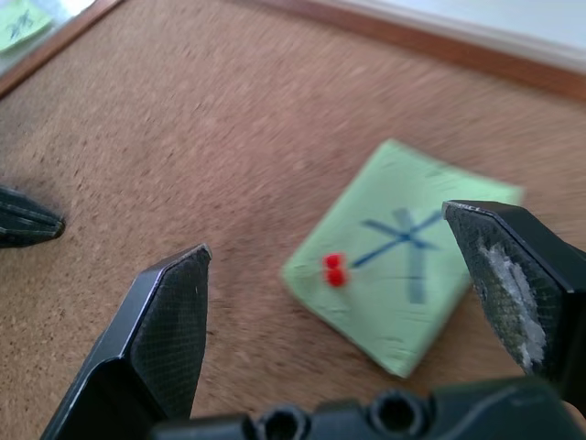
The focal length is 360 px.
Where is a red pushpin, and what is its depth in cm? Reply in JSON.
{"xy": [333, 273], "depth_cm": 12.9}
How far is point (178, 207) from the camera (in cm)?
15.8
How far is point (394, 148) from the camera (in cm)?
15.1
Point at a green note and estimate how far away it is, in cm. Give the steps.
Location: (403, 274)
Edge pixels: (338, 198), (466, 288)
Size in pixels = sqrt((466 - 338)**2 + (288 - 198)**2) = 156 px
Real size ~ 5.6 cm
Depth = focal length * real size / size in pixels = 360 * 5.6 / 156 = 12.9 cm
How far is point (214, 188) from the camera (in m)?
0.159
